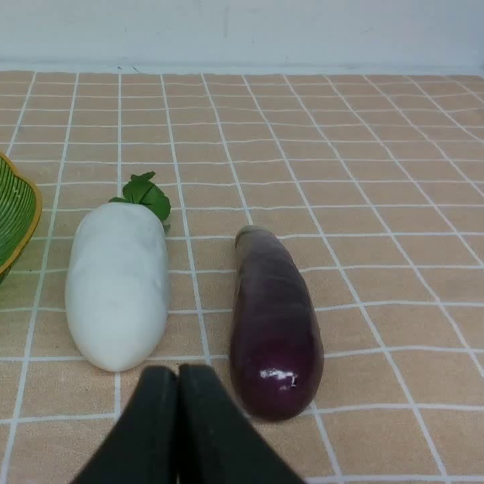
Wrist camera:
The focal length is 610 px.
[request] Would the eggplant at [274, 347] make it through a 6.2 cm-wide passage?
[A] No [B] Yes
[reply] B
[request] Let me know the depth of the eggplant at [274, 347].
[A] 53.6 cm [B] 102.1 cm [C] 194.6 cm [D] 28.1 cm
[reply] D
